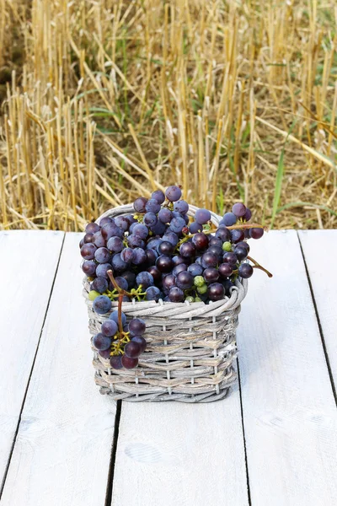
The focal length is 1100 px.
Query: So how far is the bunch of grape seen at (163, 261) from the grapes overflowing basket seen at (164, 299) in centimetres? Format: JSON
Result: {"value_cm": 3.6}
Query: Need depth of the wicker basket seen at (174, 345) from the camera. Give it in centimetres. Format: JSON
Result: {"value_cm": 102.7}
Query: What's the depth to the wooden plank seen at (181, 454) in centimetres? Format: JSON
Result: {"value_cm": 101.1}
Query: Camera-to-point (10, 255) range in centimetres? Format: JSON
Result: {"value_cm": 134.3}
